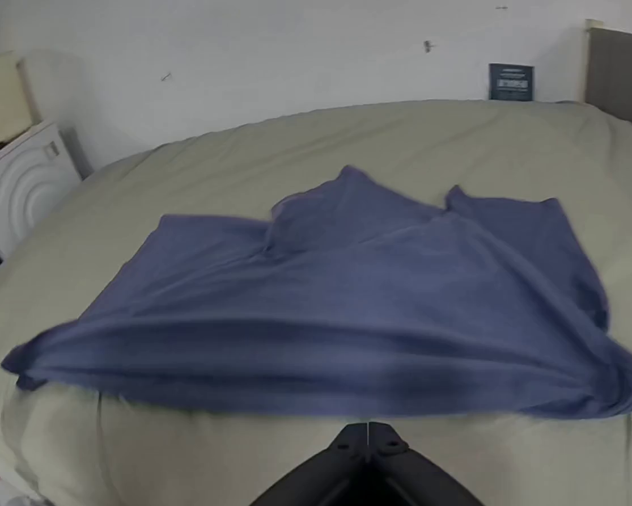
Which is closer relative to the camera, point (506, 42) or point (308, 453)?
point (308, 453)

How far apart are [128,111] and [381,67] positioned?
1070 mm

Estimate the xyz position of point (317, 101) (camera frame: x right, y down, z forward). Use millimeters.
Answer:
(-9, -561, 1119)

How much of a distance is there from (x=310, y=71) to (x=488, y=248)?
1014 millimetres

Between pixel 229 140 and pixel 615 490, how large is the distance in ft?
3.506

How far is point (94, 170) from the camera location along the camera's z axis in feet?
4.654

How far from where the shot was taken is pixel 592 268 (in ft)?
0.869

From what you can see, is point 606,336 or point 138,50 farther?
point 138,50

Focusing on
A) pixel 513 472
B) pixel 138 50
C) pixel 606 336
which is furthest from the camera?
pixel 138 50

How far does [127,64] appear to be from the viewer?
1085 millimetres

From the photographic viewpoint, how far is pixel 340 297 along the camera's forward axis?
0.997 ft

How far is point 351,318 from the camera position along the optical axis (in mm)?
274

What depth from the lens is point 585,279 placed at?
256 mm

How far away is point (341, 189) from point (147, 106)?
1188mm

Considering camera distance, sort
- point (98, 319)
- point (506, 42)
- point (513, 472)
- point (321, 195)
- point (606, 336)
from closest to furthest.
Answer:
point (513, 472) → point (606, 336) → point (98, 319) → point (321, 195) → point (506, 42)

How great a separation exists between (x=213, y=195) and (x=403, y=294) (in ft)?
1.403

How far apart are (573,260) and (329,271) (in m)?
0.279

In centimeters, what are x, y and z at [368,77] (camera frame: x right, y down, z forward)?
(16.3, -63.0, 103.9)

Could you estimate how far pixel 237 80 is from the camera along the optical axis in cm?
110.4

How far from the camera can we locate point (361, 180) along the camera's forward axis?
48.8cm

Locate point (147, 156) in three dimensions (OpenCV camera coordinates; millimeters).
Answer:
(-645, -374, 1105)

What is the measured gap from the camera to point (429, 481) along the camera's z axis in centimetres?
6.2
